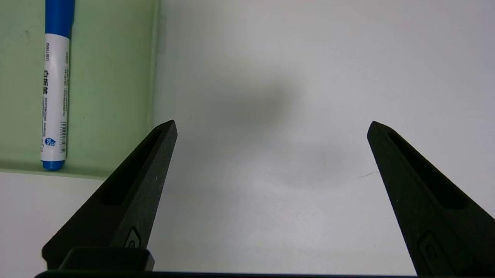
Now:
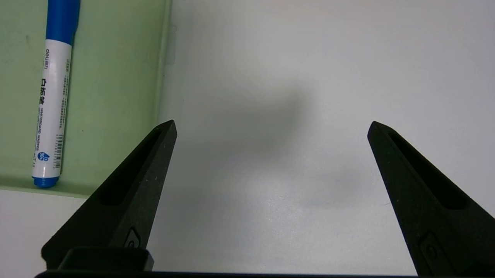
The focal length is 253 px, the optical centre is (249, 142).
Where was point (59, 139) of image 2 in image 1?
[63, 126]
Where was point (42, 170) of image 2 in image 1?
[50, 154]
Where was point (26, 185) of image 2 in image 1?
[35, 169]
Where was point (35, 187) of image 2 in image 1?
[44, 170]
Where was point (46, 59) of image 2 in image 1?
[47, 52]
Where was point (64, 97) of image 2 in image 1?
[65, 87]
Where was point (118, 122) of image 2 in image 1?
[116, 109]
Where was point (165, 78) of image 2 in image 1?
[158, 67]
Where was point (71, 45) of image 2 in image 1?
[69, 38]
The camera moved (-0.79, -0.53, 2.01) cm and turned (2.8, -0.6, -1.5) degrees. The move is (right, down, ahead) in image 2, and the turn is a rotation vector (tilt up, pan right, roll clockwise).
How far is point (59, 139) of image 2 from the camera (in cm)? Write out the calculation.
Match in image 1: (63, 126)
Lens distortion: small
With the camera's turn undone = (63, 126) rotated by (-2.8, 0.6, 1.5) degrees = (68, 134)
Parallax in x = 68 − 59 = 9 px, too small to triangulate
Depth ≈ 18.8 cm
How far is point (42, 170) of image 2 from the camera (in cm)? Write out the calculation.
Match in image 1: (50, 154)
Lens distortion: small
With the camera's turn undone = (50, 154) rotated by (-2.8, 0.6, 1.5) degrees = (53, 161)
Parallax in x = 53 − 42 = 11 px
Pixels from centre = 53 − 249 = -196 px
Depth = (focal length × move right − pixels from centre × move ahead) ÷ parallax = (253 × (-0.79) − (-196) × 2.01) ÷ 11 = (-199.87 − (-393.96)) ÷ 11 = 194.09 ÷ 11 = 17.6 cm
